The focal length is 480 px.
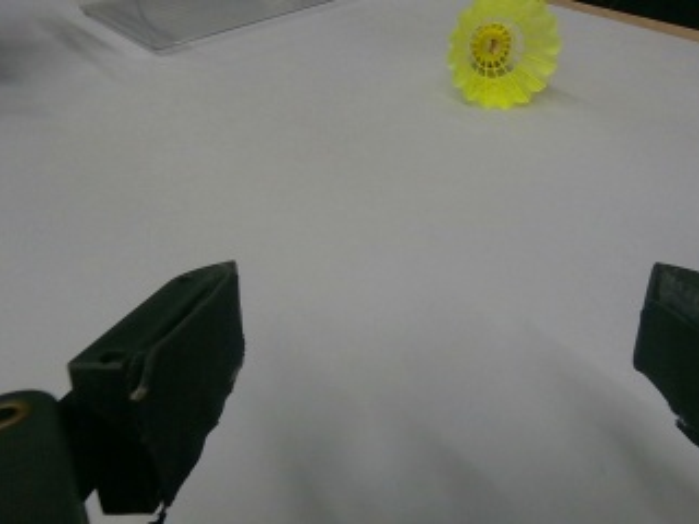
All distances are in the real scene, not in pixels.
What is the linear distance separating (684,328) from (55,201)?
0.847 feet

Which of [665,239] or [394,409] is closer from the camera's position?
[394,409]

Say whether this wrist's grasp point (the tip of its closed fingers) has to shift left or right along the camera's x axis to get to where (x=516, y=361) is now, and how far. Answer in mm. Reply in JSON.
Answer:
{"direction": "right", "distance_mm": 37}

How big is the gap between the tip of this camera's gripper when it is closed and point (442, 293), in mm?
69

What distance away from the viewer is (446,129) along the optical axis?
265 mm

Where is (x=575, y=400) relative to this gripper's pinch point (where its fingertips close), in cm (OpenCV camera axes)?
(5.2, 3.7, 3.0)

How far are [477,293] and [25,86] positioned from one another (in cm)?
33.6

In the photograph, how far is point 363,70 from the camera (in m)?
0.33

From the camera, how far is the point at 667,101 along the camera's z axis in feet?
0.90

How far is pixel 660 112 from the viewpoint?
0.875ft

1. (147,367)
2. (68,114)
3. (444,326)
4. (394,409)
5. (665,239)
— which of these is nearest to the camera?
(147,367)

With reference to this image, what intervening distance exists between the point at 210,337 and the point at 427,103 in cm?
24.5

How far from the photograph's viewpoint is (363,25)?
1.287ft

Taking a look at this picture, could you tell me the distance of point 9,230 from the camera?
8.82 inches

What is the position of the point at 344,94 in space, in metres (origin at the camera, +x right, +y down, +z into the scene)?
(-0.003, -0.106, 0.303)

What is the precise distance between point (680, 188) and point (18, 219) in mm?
309

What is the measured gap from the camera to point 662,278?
7.9cm

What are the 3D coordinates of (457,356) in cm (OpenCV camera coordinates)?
(3.7, 3.2, 15.7)

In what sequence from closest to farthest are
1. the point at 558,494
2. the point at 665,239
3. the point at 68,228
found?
the point at 558,494
the point at 665,239
the point at 68,228

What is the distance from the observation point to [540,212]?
0.21m

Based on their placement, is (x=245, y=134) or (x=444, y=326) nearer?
(x=444, y=326)

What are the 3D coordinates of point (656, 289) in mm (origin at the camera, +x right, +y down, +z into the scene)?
(55, 5, 81)

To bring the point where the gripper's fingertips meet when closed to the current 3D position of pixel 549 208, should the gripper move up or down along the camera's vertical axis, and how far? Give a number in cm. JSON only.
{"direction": "up", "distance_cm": 3.1}

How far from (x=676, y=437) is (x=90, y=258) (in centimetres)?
22.2

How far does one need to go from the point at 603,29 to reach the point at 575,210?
254 millimetres

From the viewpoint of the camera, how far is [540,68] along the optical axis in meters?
0.27
